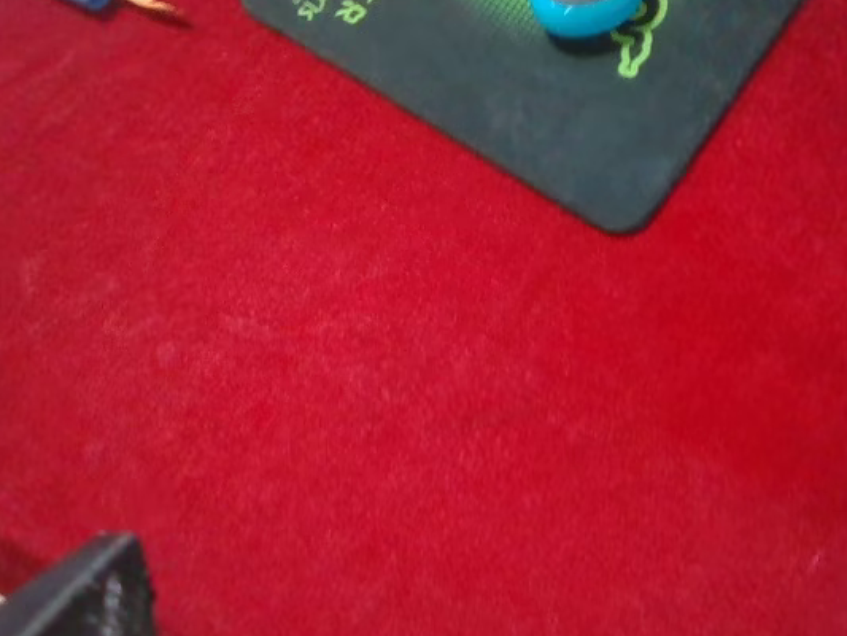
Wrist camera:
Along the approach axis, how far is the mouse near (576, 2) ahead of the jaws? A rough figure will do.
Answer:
39 centimetres
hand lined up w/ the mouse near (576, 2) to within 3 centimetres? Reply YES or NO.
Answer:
NO
